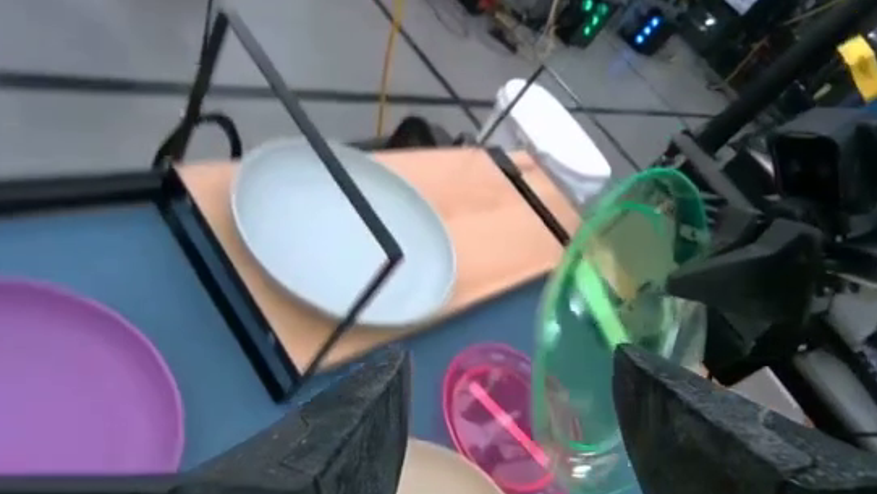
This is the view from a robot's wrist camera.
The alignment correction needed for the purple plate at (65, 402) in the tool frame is 0.246 meters left and 0.112 meters down.
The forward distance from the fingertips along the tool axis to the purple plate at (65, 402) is 0.161 meters.
